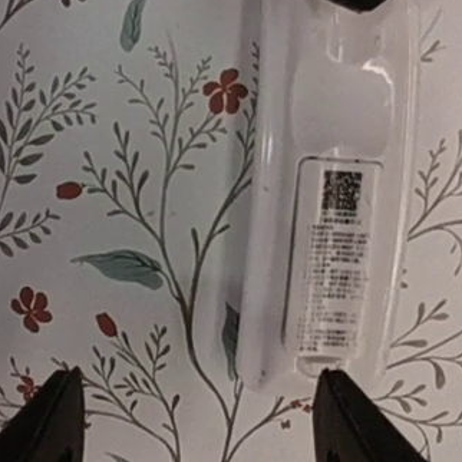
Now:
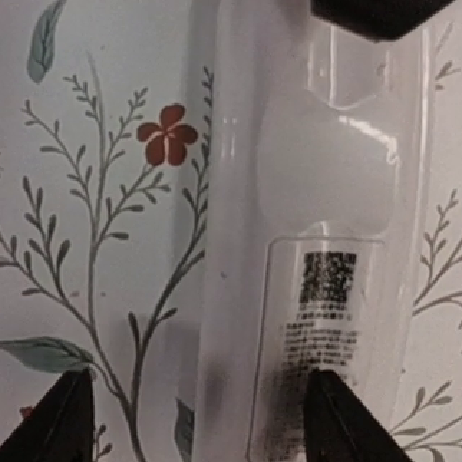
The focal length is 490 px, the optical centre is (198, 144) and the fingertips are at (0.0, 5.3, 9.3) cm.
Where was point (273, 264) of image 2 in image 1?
[302, 178]
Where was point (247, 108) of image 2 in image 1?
[283, 69]
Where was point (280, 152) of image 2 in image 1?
[306, 96]
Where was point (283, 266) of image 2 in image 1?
[309, 180]
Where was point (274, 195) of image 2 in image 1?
[303, 128]
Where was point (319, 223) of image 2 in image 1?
[334, 148]
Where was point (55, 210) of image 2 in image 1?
[138, 147]
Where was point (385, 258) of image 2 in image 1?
[384, 179]
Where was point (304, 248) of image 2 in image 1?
[324, 167]
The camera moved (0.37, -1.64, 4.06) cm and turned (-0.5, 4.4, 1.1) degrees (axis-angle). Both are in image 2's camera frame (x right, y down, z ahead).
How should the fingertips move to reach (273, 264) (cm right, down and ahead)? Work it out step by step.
In image 1: (302, 178)
Lens distortion: small
With the camera's turn undone = (302, 178) rotated by (0.5, -4.4, -1.1) degrees = (264, 172)
Parallax in y = 172 - 264 = -92 px
Pixels from centre = 172 - 144 = 28 px
Depth = (focal length * move down - pixels from centre * move ahead) / parallax = (490 * (-1.64) - 28 * 4.06) / (-92) = (-803.6 - 113.68) / (-92) = -917.28 / (-92) = 10.0 cm
Right of the camera = (x - centre x) * depth / focal length = (273 - 198) * 10.0 / 490 = 1.5 cm
Down from the camera = (y - centre y) * depth / focal length = (264 - 144) * 10.0 / 490 = 2.4 cm
Offset = (right, down, depth) - fingertips = (1.5, 2.4, 10.0) - (0.0, 5.3, 9.3) = (1.5, -2.9, 0.7) cm
Between the fingers? no
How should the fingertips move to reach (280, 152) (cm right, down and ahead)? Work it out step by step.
In image 1: (306, 96)
Lens distortion: small
With the camera's turn undone = (306, 96) rotated by (0.5, -4.4, -1.1) degrees = (266, 91)
Parallax in y = 91 - 152 = -61 px
Pixels from centre = 91 - 144 = -53 px
Depth = (focal length * move down - pixels from centre * move ahead) / parallax = (490 * (-1.64) - (-53) * 4.06) / (-61) = (-803.6 - (-215.18)) / (-61) = -588.42 / (-61) = 9.6 cm
Right of the camera = (x - centre x) * depth / focal length = (280 - 198) * 9.6 / 490 = 1.6 cm
Down from the camera = (y - centre y) * depth / focal length = (152 - 144) * 9.6 / 490 = 0.2 cm
Offset = (right, down, depth) - fingertips = (1.6, 0.2, 9.6) - (0.0, 5.3, 9.3) = (1.6, -5.1, 0.3) cm
Between the fingers? no
